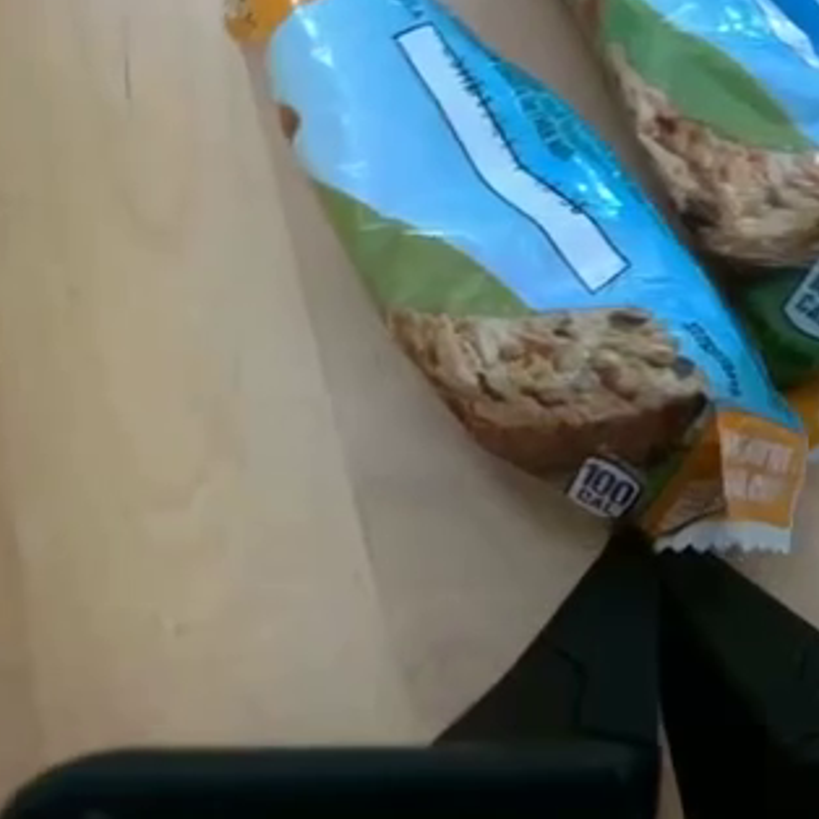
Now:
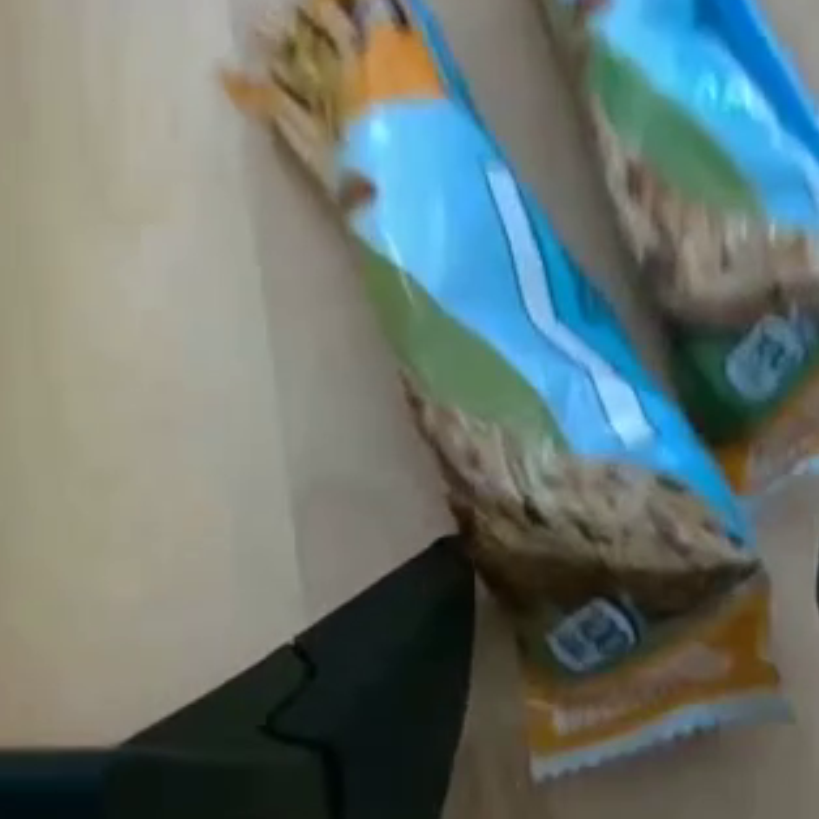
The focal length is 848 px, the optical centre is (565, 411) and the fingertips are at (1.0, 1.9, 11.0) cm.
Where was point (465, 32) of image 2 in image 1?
[475, 3]
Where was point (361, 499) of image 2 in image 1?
[422, 489]
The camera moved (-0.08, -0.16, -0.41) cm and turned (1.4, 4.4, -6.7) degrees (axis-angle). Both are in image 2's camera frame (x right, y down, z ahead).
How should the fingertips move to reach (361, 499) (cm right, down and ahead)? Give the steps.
Same point in image 1: (422, 489)
Lens distortion: small
Without the rotation = (422, 489) rotated by (-1.4, -4.4, 6.7) degrees = (344, 490)
Parallax in x = 344 − 361 = -17 px
Pixels from centre = 344 − 565 = -221 px
Depth = (focal length × move right − pixels from centre × move ahead) / parallax = (848 × (-0.08) − (-221) × (-0.41)) / (-17) = (-67.84 − 90.61) / (-17) = -158.45 / (-17) = 9.3 cm
Right of the camera = (x − centre x) × depth / focal length = (361 − 565) × 9.3 / 848 = -2.2 cm
Down from the camera = (y − centre y) × depth / focal length = (499 − 411) × 9.3 / 848 = 1.0 cm
Offset = (right, down, depth) − fingertips = (-2.2, 1.0, 9.3) − (1.0, 1.9, 11.0) = (-3.2, -0.9, -1.7) cm
Is that point where the fingertips would close? maybe
